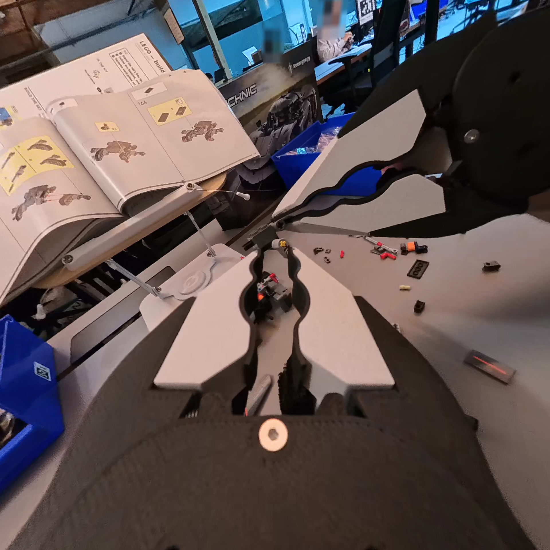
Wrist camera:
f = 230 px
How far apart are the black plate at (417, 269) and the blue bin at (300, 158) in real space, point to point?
0.337 m
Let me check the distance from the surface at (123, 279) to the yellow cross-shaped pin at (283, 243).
1.951 m
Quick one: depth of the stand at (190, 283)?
0.468 m
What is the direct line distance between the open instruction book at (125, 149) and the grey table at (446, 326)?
0.471 m
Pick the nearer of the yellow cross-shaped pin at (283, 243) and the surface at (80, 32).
the yellow cross-shaped pin at (283, 243)
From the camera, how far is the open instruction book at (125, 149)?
0.329 m
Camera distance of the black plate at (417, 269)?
0.311 m
